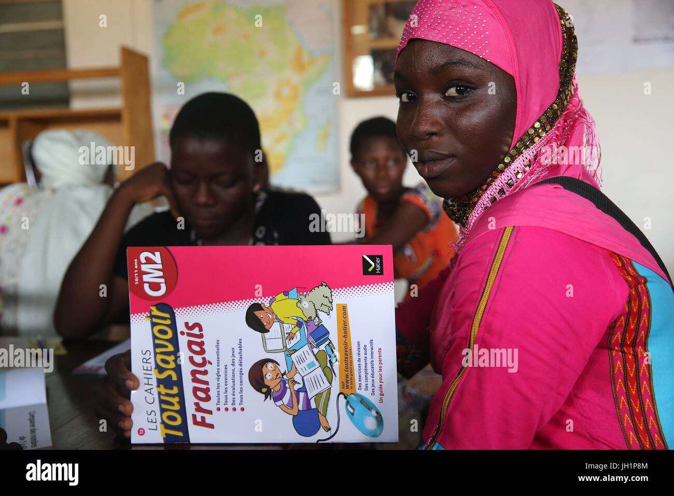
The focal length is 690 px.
Edge to edge, the book cover @ (262, 345) spans 18.7 cm.
Between the child in orange shirt @ (399, 206) and the white paper on table @ (101, 359), the nearer to the camera turns out to be the white paper on table.
Comparing the girl seated at table @ (193, 212) and the book cover @ (262, 345), the more distant object is the girl seated at table.
